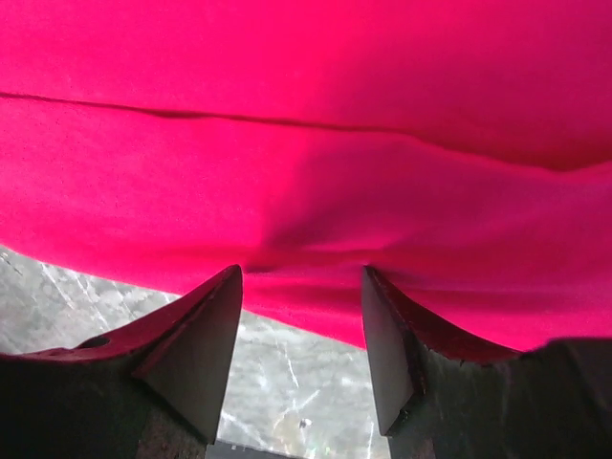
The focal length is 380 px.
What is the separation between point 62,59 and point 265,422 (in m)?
0.276

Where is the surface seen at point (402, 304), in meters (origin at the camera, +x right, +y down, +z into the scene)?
(0.024, 0.021, 0.101)

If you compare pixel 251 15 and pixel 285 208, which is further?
pixel 285 208

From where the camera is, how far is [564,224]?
0.108m

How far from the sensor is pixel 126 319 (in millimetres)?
265

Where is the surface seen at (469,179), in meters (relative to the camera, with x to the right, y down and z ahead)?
(0.045, -0.014, 0.108)

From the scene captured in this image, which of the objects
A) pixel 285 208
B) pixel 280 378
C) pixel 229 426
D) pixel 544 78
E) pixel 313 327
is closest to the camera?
pixel 544 78

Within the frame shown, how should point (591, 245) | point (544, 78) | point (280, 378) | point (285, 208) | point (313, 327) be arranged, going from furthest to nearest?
point (280, 378) > point (313, 327) > point (285, 208) > point (591, 245) > point (544, 78)

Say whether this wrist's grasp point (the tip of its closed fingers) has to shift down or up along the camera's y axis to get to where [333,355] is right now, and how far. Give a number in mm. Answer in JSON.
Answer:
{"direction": "down", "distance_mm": 49}

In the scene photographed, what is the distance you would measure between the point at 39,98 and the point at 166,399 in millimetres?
129

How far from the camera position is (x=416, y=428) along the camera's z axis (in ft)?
0.235

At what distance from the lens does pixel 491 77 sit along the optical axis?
0.297ft

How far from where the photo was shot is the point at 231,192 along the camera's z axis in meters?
0.140

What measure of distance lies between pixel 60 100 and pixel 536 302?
0.612ft

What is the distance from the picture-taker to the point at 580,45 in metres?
0.081

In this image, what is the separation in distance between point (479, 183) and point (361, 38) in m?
0.052

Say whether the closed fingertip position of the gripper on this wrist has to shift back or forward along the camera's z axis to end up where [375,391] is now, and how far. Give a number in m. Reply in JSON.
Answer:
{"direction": "back", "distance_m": 0.032}

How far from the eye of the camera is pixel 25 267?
267 millimetres

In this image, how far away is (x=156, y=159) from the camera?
141 mm

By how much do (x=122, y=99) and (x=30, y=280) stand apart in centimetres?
22.8

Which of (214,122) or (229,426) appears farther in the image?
(229,426)

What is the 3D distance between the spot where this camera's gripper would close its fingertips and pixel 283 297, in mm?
22

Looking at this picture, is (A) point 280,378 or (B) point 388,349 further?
(A) point 280,378

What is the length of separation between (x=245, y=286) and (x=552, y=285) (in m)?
0.118

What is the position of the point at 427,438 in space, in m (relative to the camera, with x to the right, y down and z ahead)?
(0.021, 0.038, 0.068)

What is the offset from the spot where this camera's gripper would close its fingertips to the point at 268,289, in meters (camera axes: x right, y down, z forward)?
(-0.015, 0.009, 0.016)

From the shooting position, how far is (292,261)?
15.2 cm
